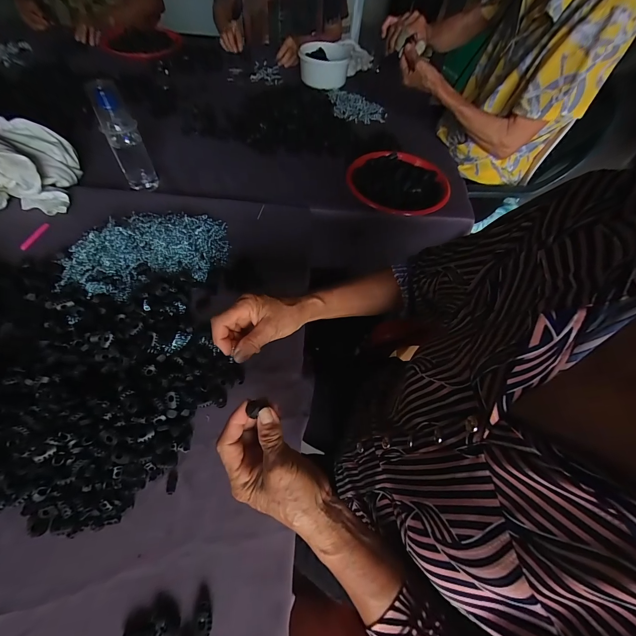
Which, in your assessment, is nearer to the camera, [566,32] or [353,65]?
[566,32]

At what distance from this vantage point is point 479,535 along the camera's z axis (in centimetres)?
19.1

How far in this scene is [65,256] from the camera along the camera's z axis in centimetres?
48.4

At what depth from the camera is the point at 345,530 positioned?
0.840ft

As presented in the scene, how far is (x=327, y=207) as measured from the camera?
0.650m

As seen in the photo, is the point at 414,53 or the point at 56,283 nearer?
the point at 56,283

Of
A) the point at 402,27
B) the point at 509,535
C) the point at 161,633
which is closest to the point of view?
the point at 509,535

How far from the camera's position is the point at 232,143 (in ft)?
2.444

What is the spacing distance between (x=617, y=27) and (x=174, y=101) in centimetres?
103.9

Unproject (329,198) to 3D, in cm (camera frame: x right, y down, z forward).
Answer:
(2.5, -26.3, 65.8)

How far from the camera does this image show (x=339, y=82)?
95.7cm

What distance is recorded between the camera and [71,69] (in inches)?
36.82

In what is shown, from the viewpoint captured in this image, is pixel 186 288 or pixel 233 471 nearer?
pixel 233 471

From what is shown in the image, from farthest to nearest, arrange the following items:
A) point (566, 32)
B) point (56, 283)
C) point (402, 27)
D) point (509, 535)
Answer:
point (402, 27) > point (566, 32) > point (56, 283) > point (509, 535)

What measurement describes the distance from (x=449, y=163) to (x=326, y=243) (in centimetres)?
41.4

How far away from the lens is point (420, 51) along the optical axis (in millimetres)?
703

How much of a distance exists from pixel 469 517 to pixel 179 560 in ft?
0.963

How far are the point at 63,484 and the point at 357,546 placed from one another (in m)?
0.310

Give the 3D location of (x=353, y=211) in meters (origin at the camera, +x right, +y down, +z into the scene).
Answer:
(0.077, -0.231, 0.649)

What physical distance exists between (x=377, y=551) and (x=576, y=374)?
0.723ft

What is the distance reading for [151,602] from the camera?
0.285 metres

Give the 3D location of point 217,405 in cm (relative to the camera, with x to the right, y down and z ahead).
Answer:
(-13.4, 11.7, 39.1)

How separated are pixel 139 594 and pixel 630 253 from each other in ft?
1.583
